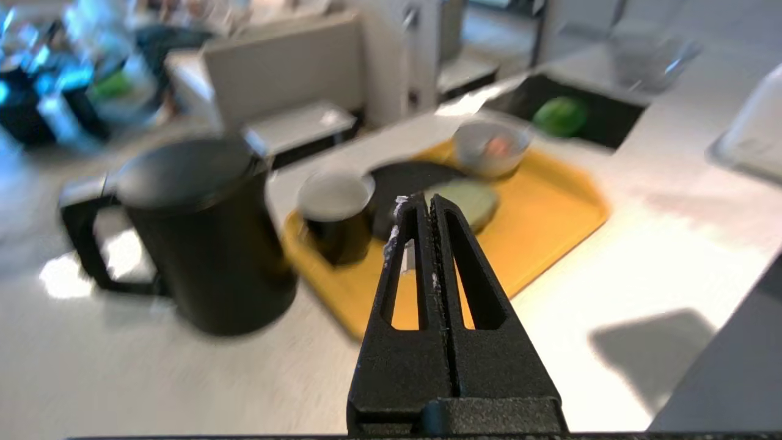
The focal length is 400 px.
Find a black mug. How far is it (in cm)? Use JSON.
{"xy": [335, 193], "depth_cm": 50.6}
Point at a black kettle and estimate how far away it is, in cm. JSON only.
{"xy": [188, 188], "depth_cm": 33.5}
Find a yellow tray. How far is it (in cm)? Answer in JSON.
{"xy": [552, 211], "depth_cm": 59.0}
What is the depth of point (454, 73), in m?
2.611
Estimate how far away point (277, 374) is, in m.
0.408
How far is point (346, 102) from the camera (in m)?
2.463
